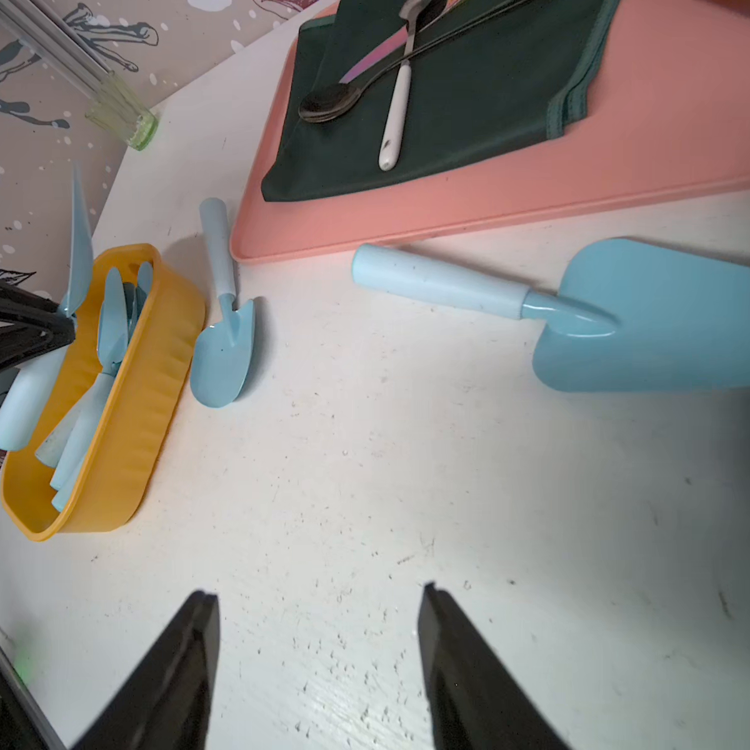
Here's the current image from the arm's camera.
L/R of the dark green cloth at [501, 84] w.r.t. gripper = right
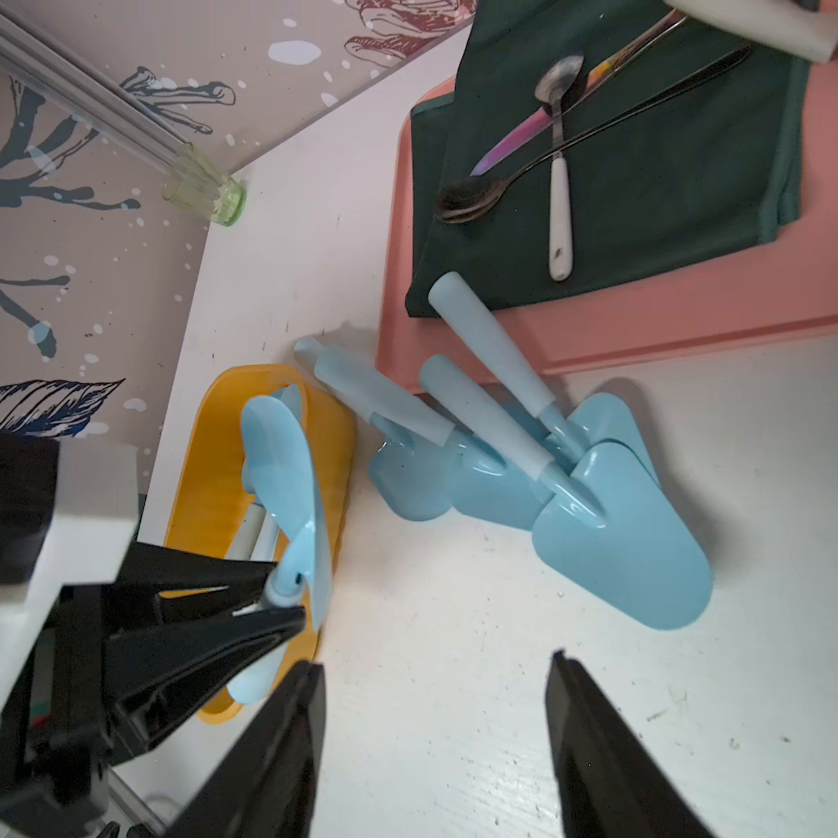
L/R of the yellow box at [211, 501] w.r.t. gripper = left
